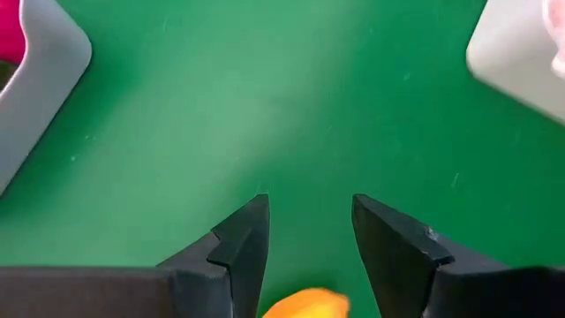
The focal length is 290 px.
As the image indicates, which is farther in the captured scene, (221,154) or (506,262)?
(506,262)

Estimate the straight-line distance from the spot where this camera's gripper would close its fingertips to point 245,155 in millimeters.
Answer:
139

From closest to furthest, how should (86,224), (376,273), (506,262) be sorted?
1. (376,273)
2. (86,224)
3. (506,262)

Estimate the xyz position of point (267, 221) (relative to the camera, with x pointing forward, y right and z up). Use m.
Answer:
(0.095, -0.006, -0.020)

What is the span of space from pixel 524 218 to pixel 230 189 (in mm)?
273

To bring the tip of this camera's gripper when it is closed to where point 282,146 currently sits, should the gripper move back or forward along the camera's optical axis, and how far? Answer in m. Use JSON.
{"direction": "forward", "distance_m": 0.133}

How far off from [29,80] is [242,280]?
200mm

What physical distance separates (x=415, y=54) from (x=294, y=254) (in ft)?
0.686

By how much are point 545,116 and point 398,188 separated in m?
0.164

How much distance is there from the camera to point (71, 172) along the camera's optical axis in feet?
0.734

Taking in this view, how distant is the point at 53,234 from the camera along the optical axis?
0.221m

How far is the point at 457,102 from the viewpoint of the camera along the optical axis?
0.262 m

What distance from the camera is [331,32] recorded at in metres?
0.251

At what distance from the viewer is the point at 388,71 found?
255 millimetres

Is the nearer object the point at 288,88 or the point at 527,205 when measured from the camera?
the point at 288,88

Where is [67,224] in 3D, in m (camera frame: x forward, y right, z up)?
(0.222, -0.171, -0.049)

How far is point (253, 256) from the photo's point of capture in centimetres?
7.8

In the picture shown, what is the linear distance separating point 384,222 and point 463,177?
0.740 feet

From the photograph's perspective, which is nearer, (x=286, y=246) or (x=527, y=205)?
(x=286, y=246)

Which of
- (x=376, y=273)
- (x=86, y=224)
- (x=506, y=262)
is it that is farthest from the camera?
(x=506, y=262)

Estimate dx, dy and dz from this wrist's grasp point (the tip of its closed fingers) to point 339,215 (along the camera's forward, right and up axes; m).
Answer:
(0.137, 0.037, -0.027)

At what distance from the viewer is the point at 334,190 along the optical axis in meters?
0.247

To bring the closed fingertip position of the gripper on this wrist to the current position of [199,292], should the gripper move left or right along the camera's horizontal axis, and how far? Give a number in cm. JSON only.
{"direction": "left", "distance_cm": 2.3}

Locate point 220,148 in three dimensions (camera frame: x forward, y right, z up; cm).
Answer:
(23.7, -5.3, 1.1)

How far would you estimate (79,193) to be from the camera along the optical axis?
8.82 inches

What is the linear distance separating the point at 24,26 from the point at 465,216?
34.7cm

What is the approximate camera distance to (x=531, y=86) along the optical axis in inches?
9.28
